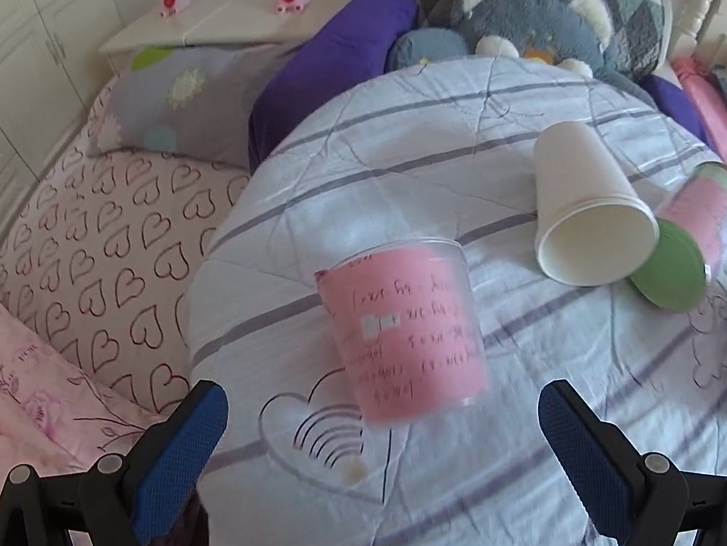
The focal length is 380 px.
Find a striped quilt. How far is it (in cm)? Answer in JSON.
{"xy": [461, 541], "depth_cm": 14.2}
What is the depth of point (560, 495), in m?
0.15
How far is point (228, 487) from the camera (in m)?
0.15
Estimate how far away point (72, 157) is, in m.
0.87
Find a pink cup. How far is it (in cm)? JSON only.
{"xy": [397, 301], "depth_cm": 14.1}
